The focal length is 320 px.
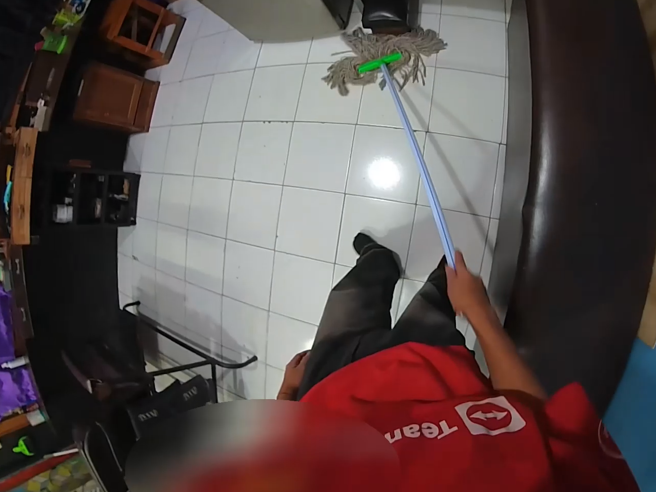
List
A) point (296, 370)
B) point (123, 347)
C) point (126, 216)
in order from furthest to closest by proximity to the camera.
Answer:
point (126, 216), point (123, 347), point (296, 370)

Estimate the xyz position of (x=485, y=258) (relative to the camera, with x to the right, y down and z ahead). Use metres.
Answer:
(0.611, 0.050, 1.120)

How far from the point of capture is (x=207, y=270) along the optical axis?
166.9cm

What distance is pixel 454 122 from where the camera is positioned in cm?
111.2

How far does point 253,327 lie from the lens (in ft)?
5.146

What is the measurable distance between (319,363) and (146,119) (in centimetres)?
208.6

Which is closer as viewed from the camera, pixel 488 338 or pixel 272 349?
pixel 488 338

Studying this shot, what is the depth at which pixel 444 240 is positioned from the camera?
0.612 meters

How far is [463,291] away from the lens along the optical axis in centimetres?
49.3

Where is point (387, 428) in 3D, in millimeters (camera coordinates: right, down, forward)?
(57, 190, 284)

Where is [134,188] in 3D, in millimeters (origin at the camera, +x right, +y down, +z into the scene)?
(-1356, -386, 1866)

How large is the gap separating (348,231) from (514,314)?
0.790m

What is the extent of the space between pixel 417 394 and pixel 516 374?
148mm

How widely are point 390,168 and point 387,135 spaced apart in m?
0.143

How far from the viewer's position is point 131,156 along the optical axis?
1.935 meters

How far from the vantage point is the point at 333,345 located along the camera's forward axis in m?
0.552

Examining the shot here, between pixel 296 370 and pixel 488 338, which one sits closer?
pixel 488 338

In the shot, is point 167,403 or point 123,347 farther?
point 123,347

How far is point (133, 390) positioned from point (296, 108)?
144.1cm

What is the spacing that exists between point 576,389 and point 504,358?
13.1cm

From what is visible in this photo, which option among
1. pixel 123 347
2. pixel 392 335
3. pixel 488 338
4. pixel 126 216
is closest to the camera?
pixel 488 338

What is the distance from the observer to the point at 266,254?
149.5 cm

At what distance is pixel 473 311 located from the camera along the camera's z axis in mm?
459
